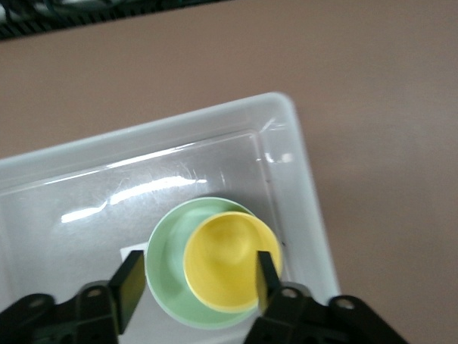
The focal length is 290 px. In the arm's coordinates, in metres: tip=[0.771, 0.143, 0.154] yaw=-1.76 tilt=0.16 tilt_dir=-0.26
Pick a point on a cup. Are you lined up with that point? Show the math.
Cup: pixel (223, 245)
Where the gripper would land: (205, 243)
Offset right in the picture ~ 0.016 m
Offset up in the picture ~ -0.005 m
Picture right, in the arm's axes = (cos(yaw), sin(yaw)) = (cos(-1.76), sin(-1.76)) = (-0.188, -0.982)
Picture up, in the arm's axes = (-sin(yaw), cos(yaw)) = (0.982, -0.188)
Move = offset right * picture right + offset up * picture up = 0.016 * (-0.188, -0.982) + (-0.005) * (0.982, -0.188) = (-0.008, -0.015) m
New position = tip + move = (0.771, 0.143) + (-0.008, -0.015) = (0.763, 0.128) m
Length of the move = sqrt((-0.008)**2 + (-0.015)**2) = 0.017 m
Lined up (within 0.02 m)? 0.017 < 0.02, so yes
